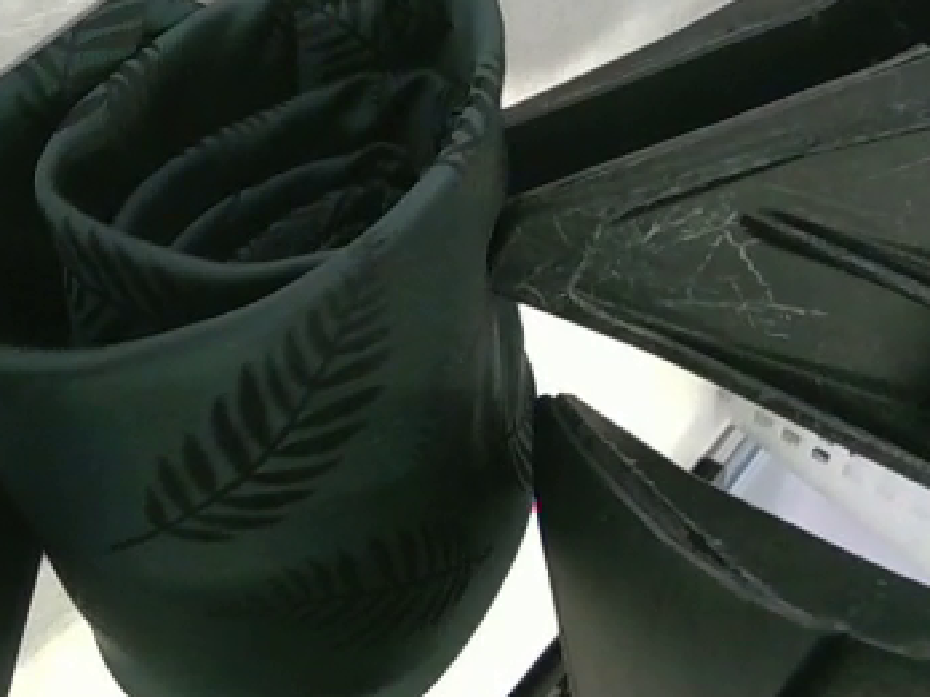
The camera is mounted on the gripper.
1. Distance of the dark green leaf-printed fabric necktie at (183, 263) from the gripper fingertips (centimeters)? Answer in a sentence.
From the end effector fingertips to the dark green leaf-printed fabric necktie at (183, 263) it is 4.6 cm.
